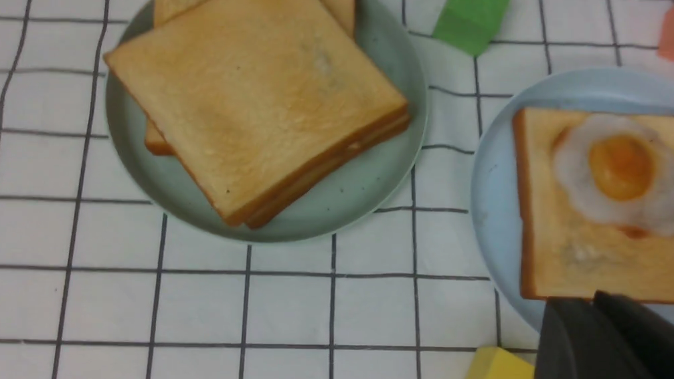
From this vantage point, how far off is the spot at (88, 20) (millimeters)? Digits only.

386

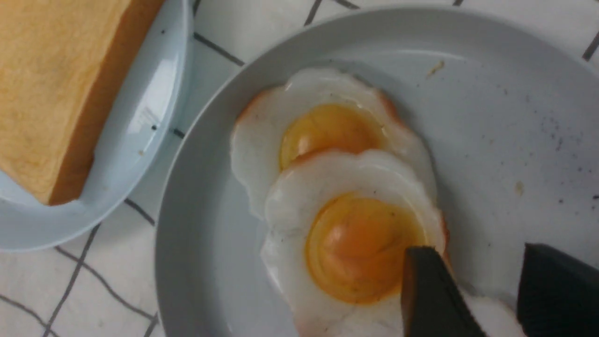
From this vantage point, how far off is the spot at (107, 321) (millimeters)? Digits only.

204

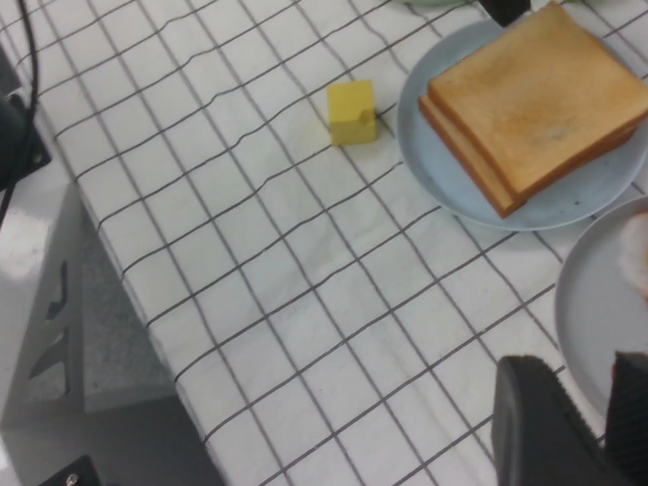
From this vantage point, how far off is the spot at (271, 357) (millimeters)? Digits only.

439

